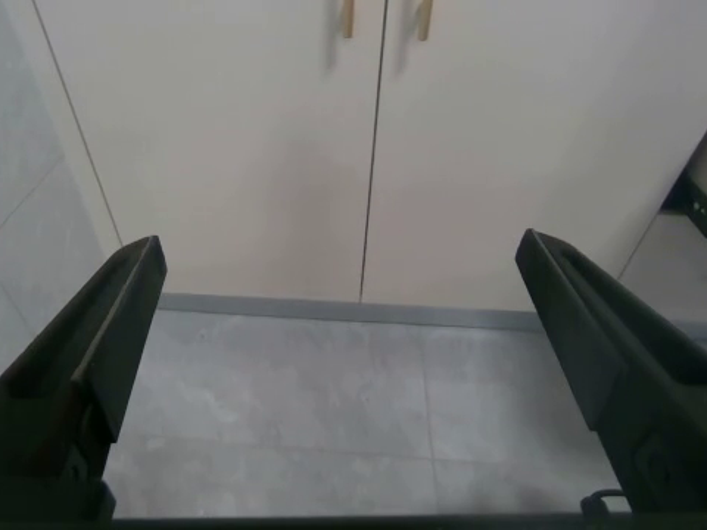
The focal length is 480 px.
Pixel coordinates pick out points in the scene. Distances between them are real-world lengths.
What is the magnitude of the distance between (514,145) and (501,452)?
505 mm

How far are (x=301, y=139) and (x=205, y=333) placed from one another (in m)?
0.487

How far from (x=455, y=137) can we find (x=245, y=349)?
21.96 inches

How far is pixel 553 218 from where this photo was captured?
0.753m

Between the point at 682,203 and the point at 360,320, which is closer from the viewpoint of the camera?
the point at 682,203

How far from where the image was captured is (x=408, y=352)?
957mm

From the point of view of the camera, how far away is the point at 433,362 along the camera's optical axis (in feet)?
3.098

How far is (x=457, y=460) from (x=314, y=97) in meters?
0.616

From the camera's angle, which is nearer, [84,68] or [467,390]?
[84,68]

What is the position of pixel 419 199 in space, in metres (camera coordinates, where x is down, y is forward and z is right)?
(-0.097, 0.727, 0.095)

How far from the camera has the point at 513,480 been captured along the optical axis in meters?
0.799

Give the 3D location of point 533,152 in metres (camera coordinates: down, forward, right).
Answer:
(-0.152, 0.673, 0.241)

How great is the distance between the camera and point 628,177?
703 millimetres

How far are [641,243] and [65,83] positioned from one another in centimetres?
86.8

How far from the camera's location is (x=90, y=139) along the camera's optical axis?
64.6cm

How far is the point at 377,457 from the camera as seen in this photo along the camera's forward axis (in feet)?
2.648

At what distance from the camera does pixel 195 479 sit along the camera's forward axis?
75.5 cm

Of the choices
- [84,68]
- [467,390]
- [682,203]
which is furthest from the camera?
[467,390]

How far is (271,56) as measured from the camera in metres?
0.578

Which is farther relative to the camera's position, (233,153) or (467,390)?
(467,390)

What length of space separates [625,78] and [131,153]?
2.122 feet

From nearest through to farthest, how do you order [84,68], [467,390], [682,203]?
[84,68]
[682,203]
[467,390]

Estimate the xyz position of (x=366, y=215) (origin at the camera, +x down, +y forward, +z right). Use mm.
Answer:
(-76, 750, 18)
